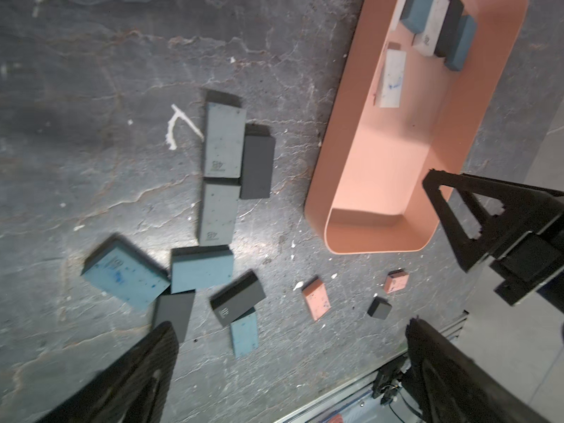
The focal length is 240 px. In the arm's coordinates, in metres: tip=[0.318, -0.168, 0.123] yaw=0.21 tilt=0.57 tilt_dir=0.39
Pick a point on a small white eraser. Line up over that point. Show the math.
Small white eraser: pixel (388, 93)
Where the gripper would land: (219, 232)
Error right in the picture ≈ 0.161 m
Error up in the picture ≈ 0.089 m
Picture right, in the arm's axes = (cos(yaw), sin(yaw)) = (cos(0.21), sin(0.21)) = (0.978, 0.208)
Picture up, in the arm's axes = (-sin(yaw), cos(yaw)) = (-0.208, 0.978)
Move = error right × picture right + error up × picture up = 0.161 × (0.978, 0.208) + 0.089 × (-0.208, 0.978) = (0.139, 0.121) m
Target = tip + move = (0.318, -0.168) + (0.139, 0.121) = (0.457, -0.047) m
Length of the move = √(0.139² + 0.121²) = 0.184 m
Lined up before the move (within 0.02 m)? 0.184 ≥ 0.02, so no
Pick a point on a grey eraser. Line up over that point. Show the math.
Grey eraser: pixel (226, 118)
Where the gripper would land: (219, 232)
Error right in the picture ≈ 0.013 m
Error up in the picture ≈ 0.074 m
Picture right, in the arm's axes = (cos(yaw), sin(yaw)) = (cos(0.21), sin(0.21)) = (0.978, 0.208)
Picture up, in the arm's axes = (-sin(yaw), cos(yaw)) = (-0.208, 0.978)
Move = error right × picture right + error up × picture up = 0.013 × (0.978, 0.208) + 0.074 × (-0.208, 0.978) = (-0.003, 0.075) m
Target = tip + move = (0.318, -0.168) + (-0.003, 0.075) = (0.315, -0.093) m
Length of the move = √((-0.003)² + 0.075²) = 0.075 m
Lined up before the move (within 0.02 m)? 0.075 ≥ 0.02, so no
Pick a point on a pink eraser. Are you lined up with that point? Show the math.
Pink eraser: pixel (316, 297)
Where the gripper would land: (219, 232)
Error right in the picture ≈ 0.094 m
Error up in the picture ≈ -0.104 m
Picture right, in the arm's axes = (cos(yaw), sin(yaw)) = (cos(0.21), sin(0.21)) = (0.978, 0.208)
Picture up, in the arm's axes = (-sin(yaw), cos(yaw)) = (-0.208, 0.978)
Move = error right × picture right + error up × picture up = 0.094 × (0.978, 0.208) + (-0.104) × (-0.208, 0.978) = (0.114, -0.082) m
Target = tip + move = (0.318, -0.168) + (0.114, -0.082) = (0.432, -0.250) m
Length of the move = √(0.114² + (-0.082)²) = 0.140 m
Lined up (within 0.02 m)? 0.140 ≥ 0.02, so no
